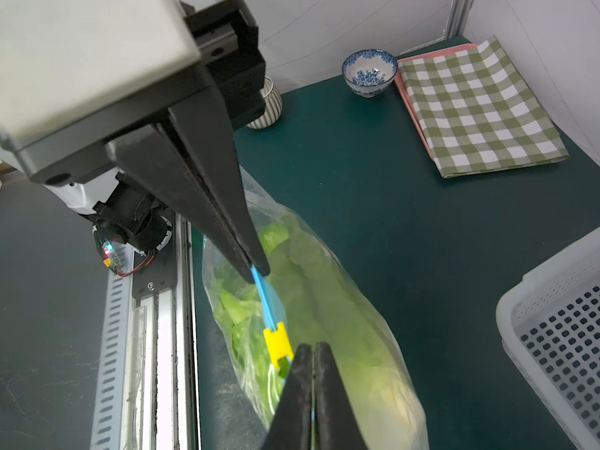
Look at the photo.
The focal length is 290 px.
in this photo, which way does the blue-and-white bowl near [371, 66] have to slide to end up at the checked cloth near [487, 128]: right or left? Return JSON.
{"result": "right"}
Quick one: the checked cloth near [487, 128] narrower than 40 cm? Return JSON.
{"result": true}
